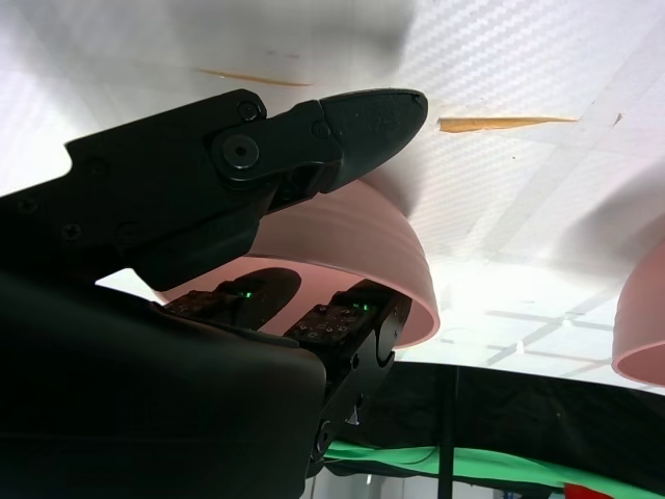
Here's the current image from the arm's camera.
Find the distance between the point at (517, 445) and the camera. 69cm
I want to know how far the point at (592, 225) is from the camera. 18cm
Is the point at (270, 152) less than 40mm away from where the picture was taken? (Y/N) N
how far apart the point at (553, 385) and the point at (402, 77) 77cm
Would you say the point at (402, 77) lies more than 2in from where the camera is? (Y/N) Y
